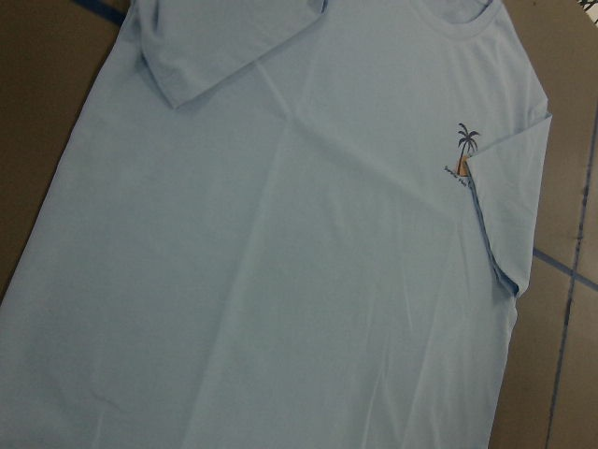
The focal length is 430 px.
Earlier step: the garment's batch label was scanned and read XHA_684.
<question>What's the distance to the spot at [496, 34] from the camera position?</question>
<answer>52.9 cm.</answer>
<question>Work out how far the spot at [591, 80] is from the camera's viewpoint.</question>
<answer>Depth: 67.8 cm.</answer>
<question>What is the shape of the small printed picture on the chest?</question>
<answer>A palm tree.</answer>
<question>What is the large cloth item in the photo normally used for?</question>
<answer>It is normally worn on the upper body as clothing.</answer>
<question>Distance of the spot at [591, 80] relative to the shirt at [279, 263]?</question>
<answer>My estimate is 63.0 cm.</answer>
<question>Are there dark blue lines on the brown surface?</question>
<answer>Yes, dark blue lines can be seen on the brown surface.</answer>
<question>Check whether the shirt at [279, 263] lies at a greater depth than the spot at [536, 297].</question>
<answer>no</answer>
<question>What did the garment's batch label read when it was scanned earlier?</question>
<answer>The batch label read XHA_684.</answer>
